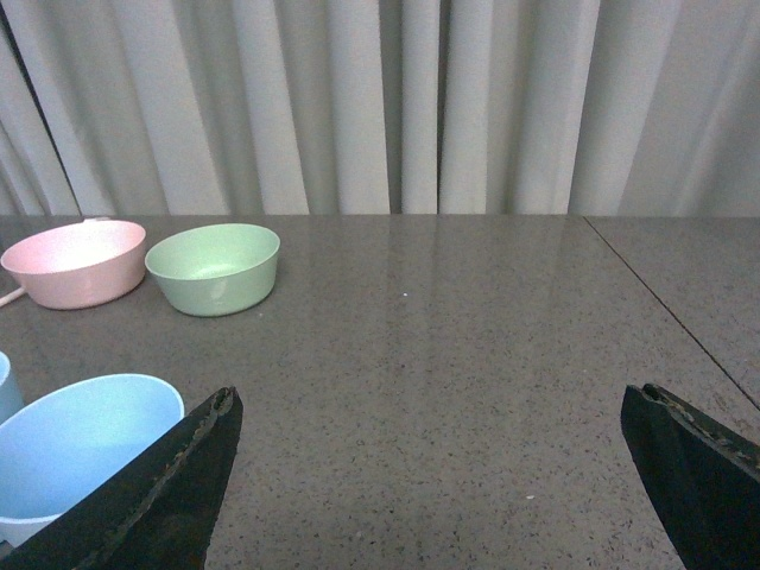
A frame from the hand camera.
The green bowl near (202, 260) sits 0.423 metres from the gripper's fingertips.
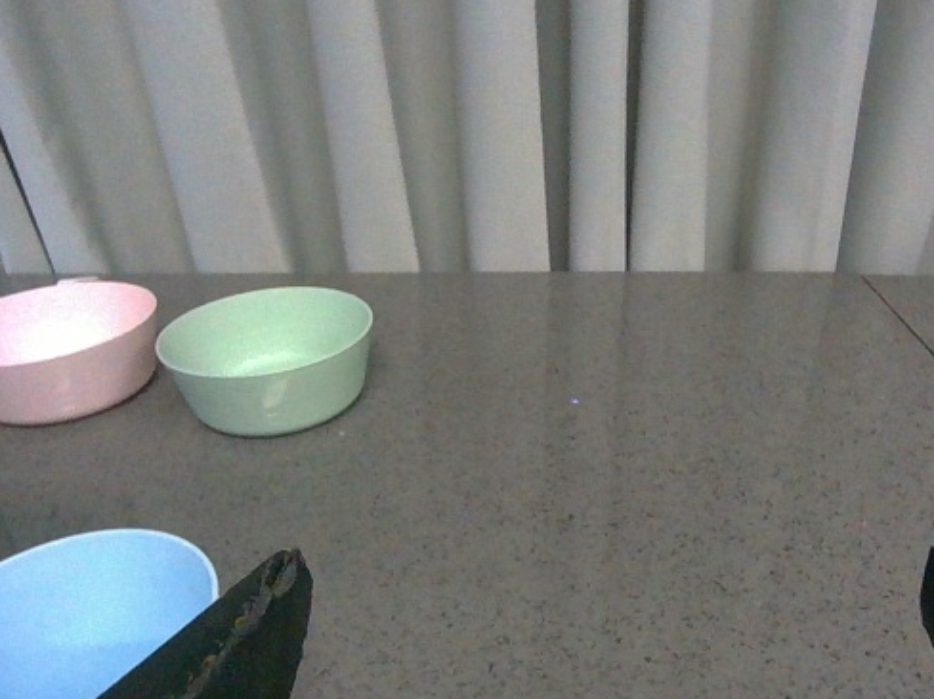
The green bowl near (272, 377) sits 0.316 metres from the gripper's fingertips.
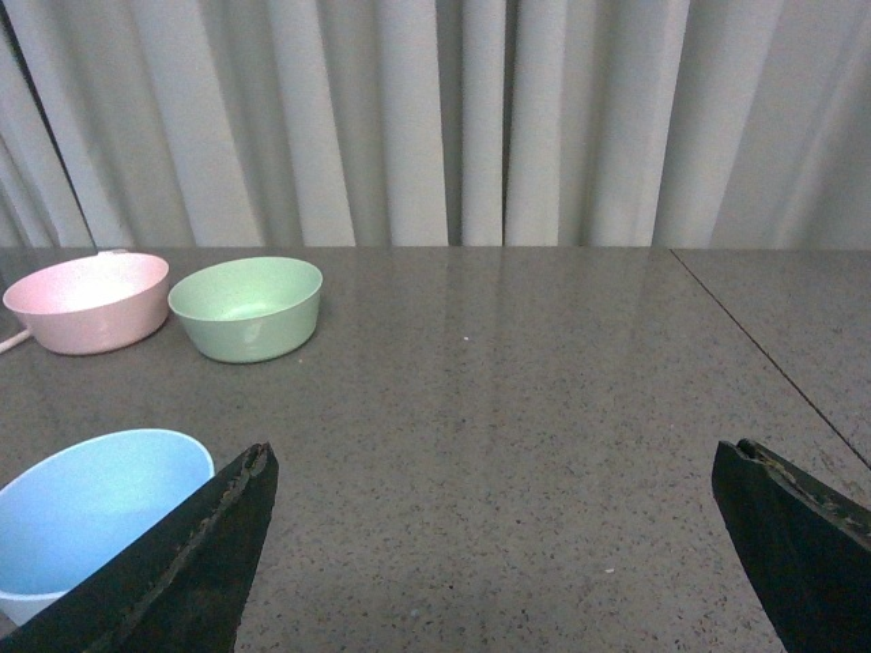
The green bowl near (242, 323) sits 0.317 metres from the gripper's fingertips.
